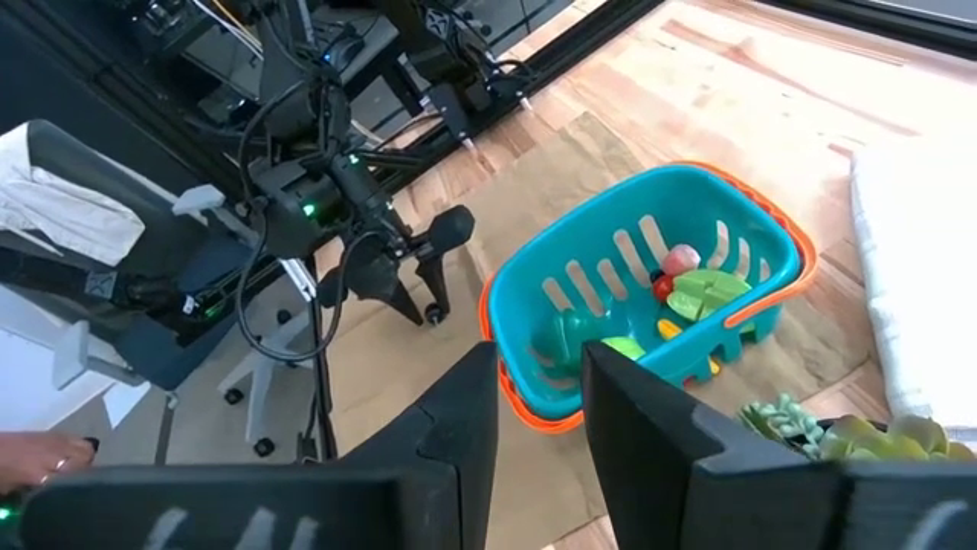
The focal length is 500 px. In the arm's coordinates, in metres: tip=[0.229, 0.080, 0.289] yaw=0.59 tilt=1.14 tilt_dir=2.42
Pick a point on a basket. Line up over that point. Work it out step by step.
Basket: pixel (683, 203)
Where the gripper would land: below the picture
Offset right in the picture ≈ 0.036 m
Offset up in the picture ≈ 0.275 m
Picture right, in the arm's axes = (cos(yaw), sin(yaw)) = (cos(0.59), sin(0.59)) = (0.831, 0.556)
Picture up, in the arm's axes = (-sin(yaw), cos(yaw)) = (-0.556, 0.831)
Move = offset right · picture right + offset up · picture up = 0.036 · (0.831, 0.556) + 0.275 · (-0.556, 0.831) = (-0.123, 0.249) m
Goal = tip + move = (0.229, 0.080) + (-0.123, 0.249) = (0.106, 0.329) m
Distance to move = √((-0.123)² + 0.249²) = 0.278 m
Lined up before moving (within 0.02 m)? 0.278 ≥ 0.02, so no
